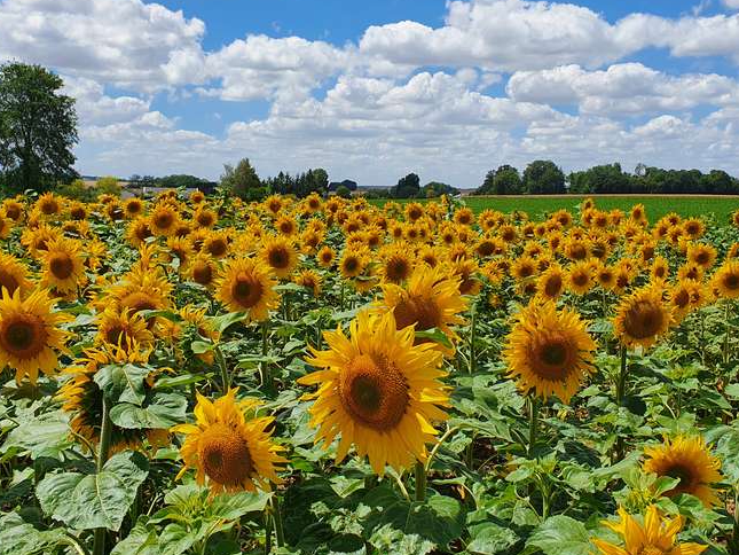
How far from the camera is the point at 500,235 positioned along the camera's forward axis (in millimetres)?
10910

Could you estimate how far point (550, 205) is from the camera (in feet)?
115

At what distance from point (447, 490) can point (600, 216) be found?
9304 millimetres

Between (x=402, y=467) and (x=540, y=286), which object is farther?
(x=540, y=286)

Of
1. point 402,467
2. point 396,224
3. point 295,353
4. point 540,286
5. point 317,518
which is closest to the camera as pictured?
point 402,467

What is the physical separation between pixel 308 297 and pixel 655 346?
3664 mm

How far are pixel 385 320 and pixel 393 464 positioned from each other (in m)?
0.50

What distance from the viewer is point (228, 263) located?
505cm

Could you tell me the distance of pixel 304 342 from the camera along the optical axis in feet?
16.3

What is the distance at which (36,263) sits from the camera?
25.7 feet

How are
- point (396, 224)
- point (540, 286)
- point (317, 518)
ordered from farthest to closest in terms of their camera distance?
point (396, 224), point (540, 286), point (317, 518)

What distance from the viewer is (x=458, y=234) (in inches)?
413

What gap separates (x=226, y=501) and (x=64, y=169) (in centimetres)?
6810

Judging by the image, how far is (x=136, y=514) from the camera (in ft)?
11.8

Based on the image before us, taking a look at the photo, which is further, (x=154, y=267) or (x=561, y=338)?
(x=154, y=267)

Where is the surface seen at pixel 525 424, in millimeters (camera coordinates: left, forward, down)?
(-824, 3563, 777)

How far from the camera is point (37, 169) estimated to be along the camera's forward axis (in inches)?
2417

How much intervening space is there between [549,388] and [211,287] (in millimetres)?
3539

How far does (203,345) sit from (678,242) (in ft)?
32.6

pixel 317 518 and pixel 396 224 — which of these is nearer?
pixel 317 518

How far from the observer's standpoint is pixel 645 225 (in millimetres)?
13899

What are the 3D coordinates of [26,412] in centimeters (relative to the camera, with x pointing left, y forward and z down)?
(163, 338, 64)

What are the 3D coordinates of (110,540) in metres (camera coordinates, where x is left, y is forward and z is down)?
(1.38, 3.76, 1.41)
